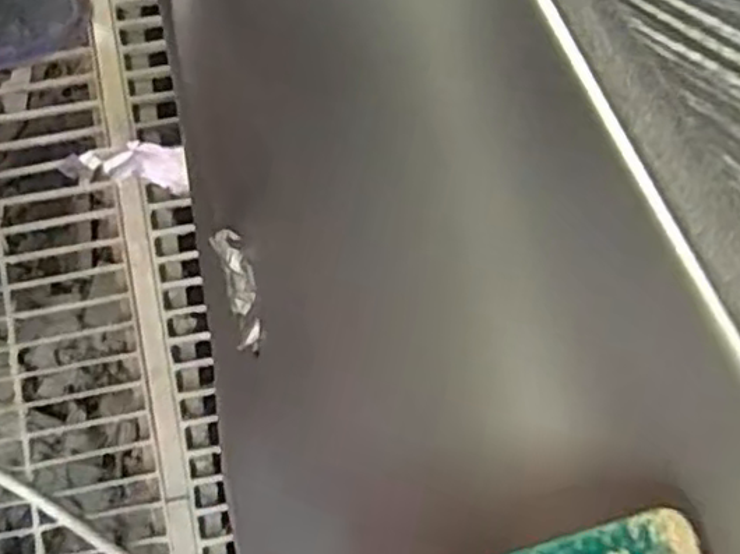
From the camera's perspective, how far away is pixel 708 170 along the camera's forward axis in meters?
0.16

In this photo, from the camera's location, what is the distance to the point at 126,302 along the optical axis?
1201 mm

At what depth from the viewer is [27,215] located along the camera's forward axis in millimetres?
1194

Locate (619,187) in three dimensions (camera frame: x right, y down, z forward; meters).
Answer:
(0.052, -0.020, 0.180)

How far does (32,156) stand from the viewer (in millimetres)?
1196

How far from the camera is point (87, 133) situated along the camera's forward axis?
1.21 m

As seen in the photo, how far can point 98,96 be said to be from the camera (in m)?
1.20

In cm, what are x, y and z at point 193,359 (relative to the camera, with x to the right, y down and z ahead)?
(-25.2, 11.3, 120.0)

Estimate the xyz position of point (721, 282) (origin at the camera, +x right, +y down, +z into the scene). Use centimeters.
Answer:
(6.3, 0.0, 15.7)

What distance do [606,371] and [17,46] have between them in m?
1.12

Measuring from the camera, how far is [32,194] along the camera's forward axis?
1.19 meters

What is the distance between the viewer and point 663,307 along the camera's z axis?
17.9 centimetres

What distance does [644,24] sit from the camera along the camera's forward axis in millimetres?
163

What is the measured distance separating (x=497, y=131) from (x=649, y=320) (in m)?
0.07

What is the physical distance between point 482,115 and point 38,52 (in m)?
1.07
